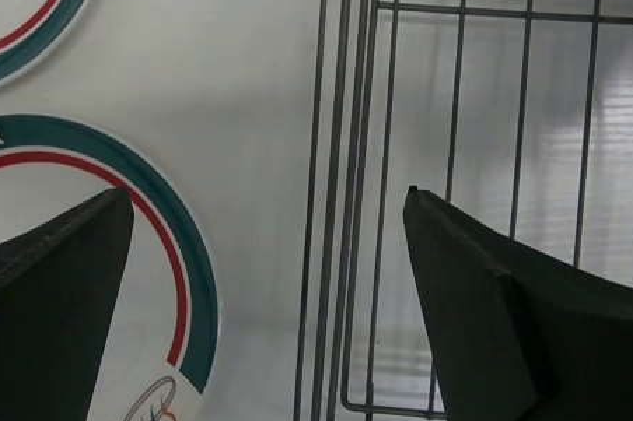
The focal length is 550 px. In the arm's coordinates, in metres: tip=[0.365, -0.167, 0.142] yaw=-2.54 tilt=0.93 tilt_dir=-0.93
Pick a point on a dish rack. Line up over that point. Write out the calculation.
Dish rack: at (510, 70)
Going straight down, the gripper lands at: (291, 185)
Error right in the picture ≈ 0.111 m
Error up in the picture ≈ 0.056 m
Picture right, in the arm's axes = (cos(yaw), sin(yaw)) = (cos(-2.54), sin(-2.54)) = (-0.824, -0.566)
Picture up, in the arm's axes = (-sin(yaw), cos(yaw)) = (0.566, -0.824)
Move = error right × picture right + error up × picture up = 0.111 × (-0.824, -0.566) + 0.056 × (0.566, -0.824) = (-0.060, -0.109) m
New position = tip + move = (0.365, -0.167) + (-0.060, -0.109) = (0.305, -0.276) m
Distance to move = √((-0.060)² + (-0.109)²) = 0.124 m
Lined up before the move (within 0.02 m)? 0.124 ≥ 0.02, so no
